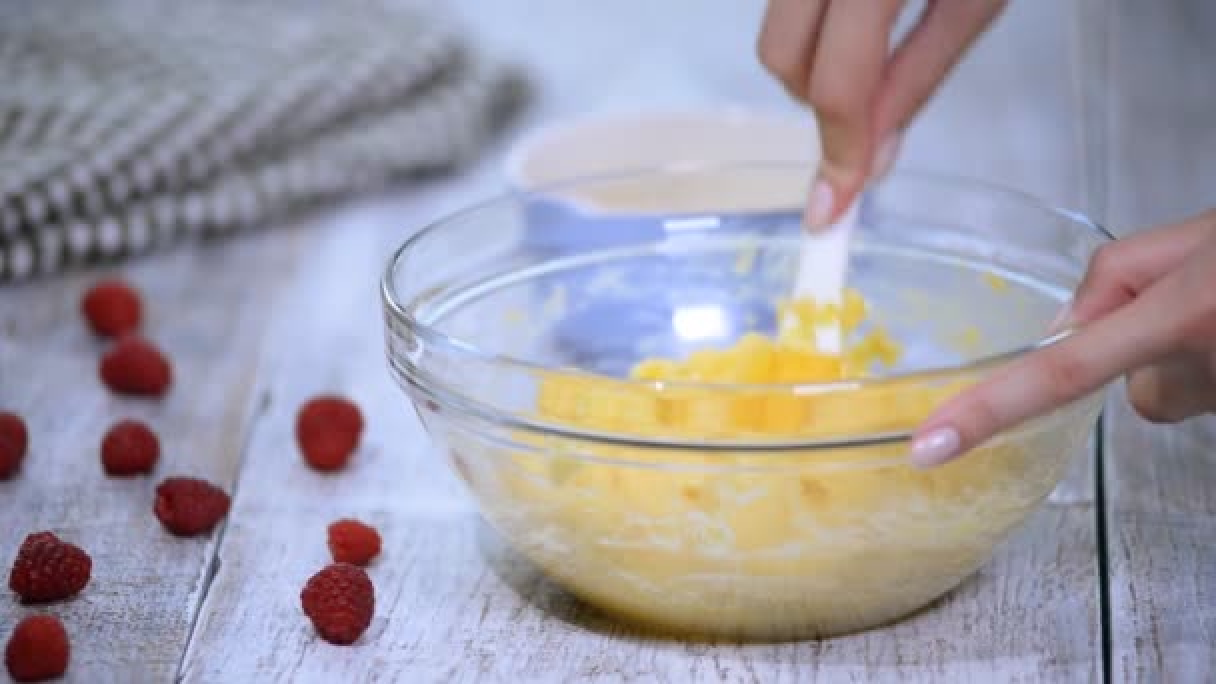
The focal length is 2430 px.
the glass mixing bowl located at 731,453 overall length: 0.210 m
gripper opening for the red raspberry on table located at 339,603: 0.022 m
farther of the glass mixing bowl located at 731,453 and the white silicone spatula: the white silicone spatula
